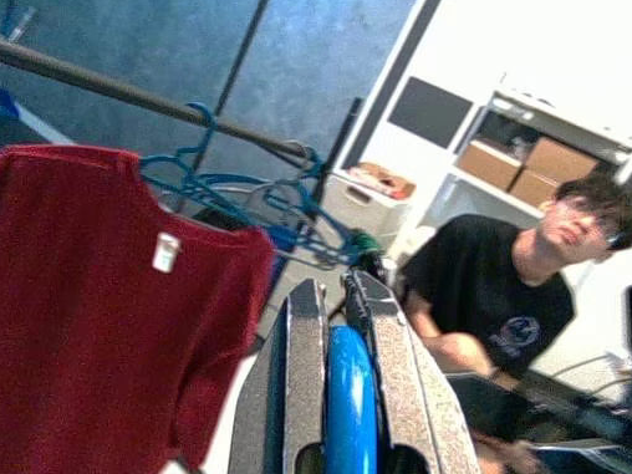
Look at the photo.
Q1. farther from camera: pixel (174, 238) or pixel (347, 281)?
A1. Pixel (174, 238)

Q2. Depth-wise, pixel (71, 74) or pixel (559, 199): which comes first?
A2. Pixel (71, 74)

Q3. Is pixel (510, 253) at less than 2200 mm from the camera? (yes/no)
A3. Yes

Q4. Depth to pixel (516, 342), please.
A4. Approx. 1334 mm

